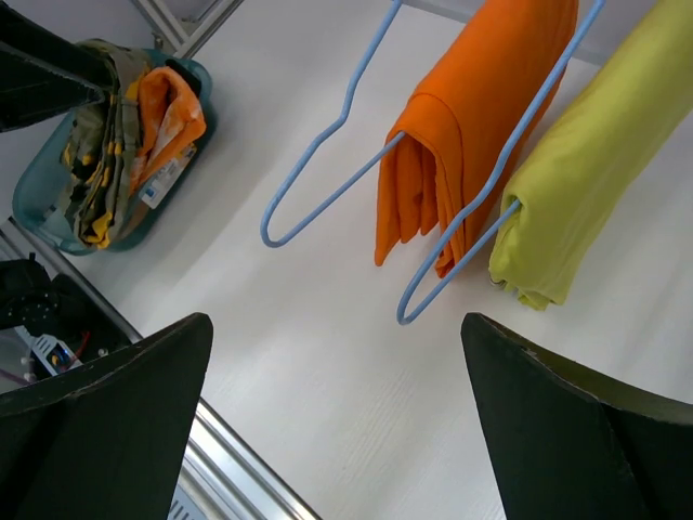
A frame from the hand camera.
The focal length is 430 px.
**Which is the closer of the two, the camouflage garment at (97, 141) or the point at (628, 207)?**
The closer one is the point at (628, 207).

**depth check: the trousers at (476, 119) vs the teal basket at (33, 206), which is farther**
the teal basket

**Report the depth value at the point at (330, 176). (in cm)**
About 64.5 centimeters from the camera.

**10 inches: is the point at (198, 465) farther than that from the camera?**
Yes

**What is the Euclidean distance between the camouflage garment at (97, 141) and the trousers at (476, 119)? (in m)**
It's about 0.547 meters.

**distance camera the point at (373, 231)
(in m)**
Looks like 0.593 meters.

